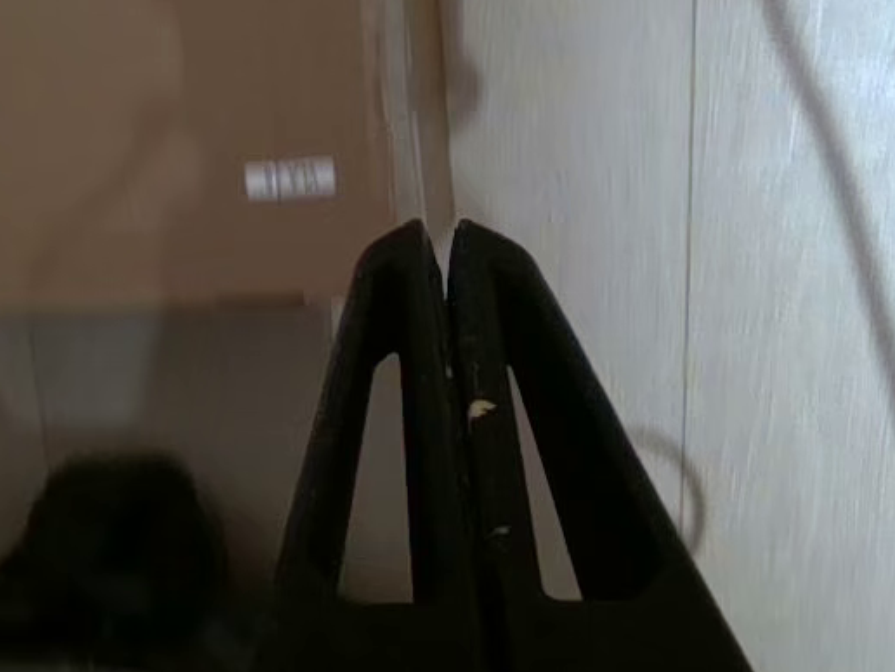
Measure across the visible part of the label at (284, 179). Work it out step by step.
Real span ≈ 4.2 cm
Opposite edges: (243, 183), (336, 176)
Apparent span = √((336 − 243)² + (183 − 176)²) = 93 px
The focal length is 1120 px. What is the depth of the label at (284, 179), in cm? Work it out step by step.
Depth = focal length × real span / apparent span = 1120 × 4.2 / 93 = 50.6 cm
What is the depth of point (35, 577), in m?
0.538
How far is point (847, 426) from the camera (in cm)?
60.7
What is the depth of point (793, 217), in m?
0.595
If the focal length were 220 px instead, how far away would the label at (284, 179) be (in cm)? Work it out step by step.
Depth = focal length × real span / apparent span = 220 × 4.2 / 93 = 9.9 cm
